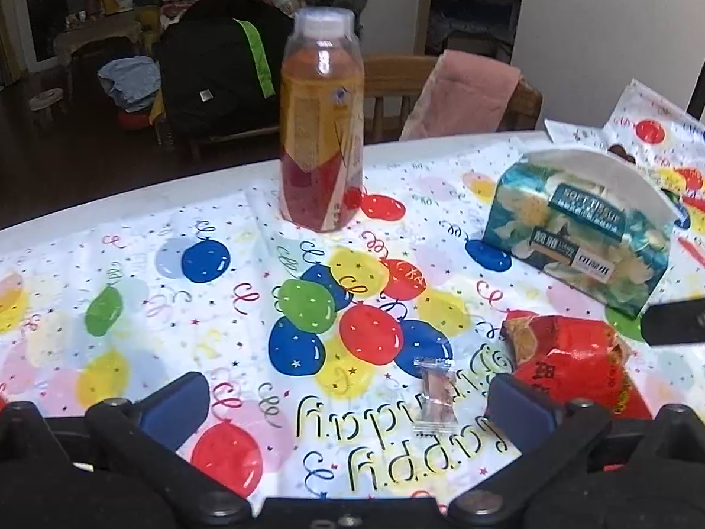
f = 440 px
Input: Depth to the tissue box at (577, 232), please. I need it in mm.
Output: 314 millimetres
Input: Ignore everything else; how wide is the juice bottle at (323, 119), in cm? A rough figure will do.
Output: 7 centimetres
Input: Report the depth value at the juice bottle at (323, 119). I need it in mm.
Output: 315 millimetres
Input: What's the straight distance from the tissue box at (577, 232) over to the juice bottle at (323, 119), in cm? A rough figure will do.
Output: 21 centimetres
